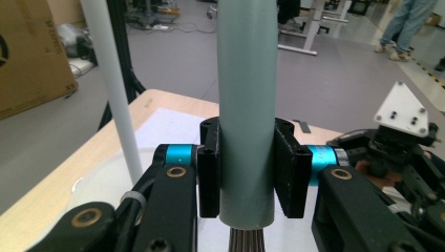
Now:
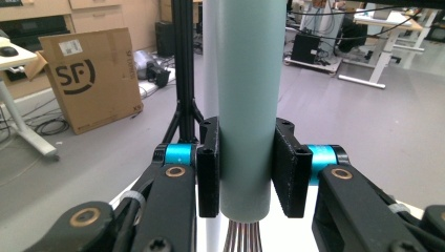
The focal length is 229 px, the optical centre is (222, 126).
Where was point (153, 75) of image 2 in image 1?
[86, 51]
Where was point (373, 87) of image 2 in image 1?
[306, 54]
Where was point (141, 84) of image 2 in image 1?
[72, 62]
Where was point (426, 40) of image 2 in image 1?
[349, 13]
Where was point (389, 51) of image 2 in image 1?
[318, 20]
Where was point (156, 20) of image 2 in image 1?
out of view
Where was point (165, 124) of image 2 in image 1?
[104, 101]
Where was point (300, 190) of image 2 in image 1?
on the gripper
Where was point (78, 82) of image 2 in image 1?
out of view
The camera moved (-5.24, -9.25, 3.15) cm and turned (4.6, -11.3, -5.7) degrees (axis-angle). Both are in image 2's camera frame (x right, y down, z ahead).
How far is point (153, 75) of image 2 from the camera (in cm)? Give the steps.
Match in image 1: (86, 51)
Lens distortion: small
With the camera's turn undone = (86, 51) rotated by (-4.6, 11.3, 5.7) degrees = (150, 67)
Parallax in y = 67 - 75 = -8 px, too small to triangulate
Estimated depth: about 222.8 cm
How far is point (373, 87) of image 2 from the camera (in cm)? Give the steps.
Match in image 1: (306, 54)
Lens distortion: small
With the camera's turn undone = (306, 54) rotated by (-4.6, 11.3, 5.7) degrees = (366, 79)
Parallax in y = 79 - 87 = -8 px, too small to triangulate
Estimated depth: about 254.8 cm
